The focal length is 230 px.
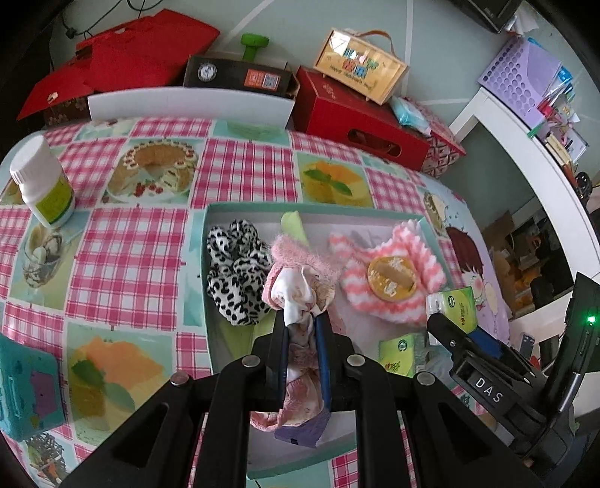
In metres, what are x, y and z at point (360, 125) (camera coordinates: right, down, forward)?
(0.129, -0.279, 0.413)

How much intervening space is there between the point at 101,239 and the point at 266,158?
0.223 metres

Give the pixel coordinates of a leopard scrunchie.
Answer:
(236, 270)

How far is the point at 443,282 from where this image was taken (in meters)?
0.198

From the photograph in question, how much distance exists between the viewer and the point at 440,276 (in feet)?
0.655

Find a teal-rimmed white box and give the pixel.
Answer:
(209, 300)

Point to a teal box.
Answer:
(25, 394)

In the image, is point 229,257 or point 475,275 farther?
point 475,275

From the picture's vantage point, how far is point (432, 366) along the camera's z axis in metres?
0.209

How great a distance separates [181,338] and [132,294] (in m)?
0.060

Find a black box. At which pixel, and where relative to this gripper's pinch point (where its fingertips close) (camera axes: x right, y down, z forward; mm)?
(236,75), offset (-101, -330, 146)

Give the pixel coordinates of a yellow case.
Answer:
[360, 63]

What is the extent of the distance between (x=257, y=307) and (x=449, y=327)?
150mm

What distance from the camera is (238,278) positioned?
0.156 meters

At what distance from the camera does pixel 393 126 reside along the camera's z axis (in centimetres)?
42.7

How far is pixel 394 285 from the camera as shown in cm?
20.7

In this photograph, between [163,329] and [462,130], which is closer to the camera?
[163,329]

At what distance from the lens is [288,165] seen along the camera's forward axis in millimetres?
289

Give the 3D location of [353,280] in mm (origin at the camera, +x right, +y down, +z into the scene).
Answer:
(52, 21, 214)

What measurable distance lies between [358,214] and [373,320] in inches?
4.77

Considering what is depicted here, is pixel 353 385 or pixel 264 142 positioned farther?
pixel 264 142

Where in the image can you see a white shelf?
[524, 150]

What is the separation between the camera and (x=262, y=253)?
0.183 meters
